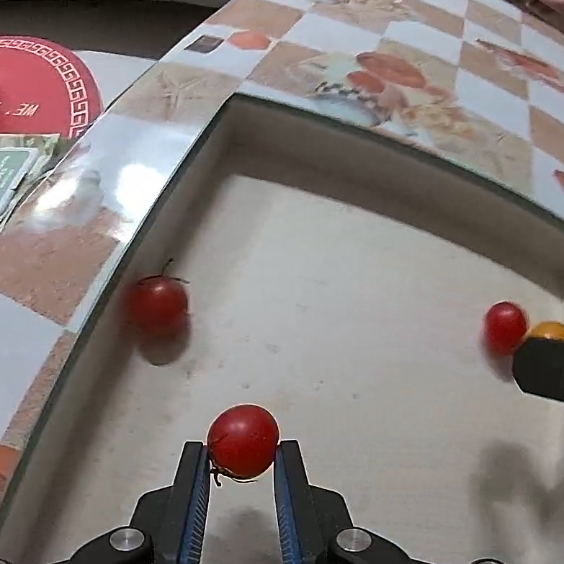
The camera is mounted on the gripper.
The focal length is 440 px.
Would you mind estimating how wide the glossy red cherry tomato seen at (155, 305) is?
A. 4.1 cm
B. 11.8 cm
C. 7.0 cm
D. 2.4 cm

D.

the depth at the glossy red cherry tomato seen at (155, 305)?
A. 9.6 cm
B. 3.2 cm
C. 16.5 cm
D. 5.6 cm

C.

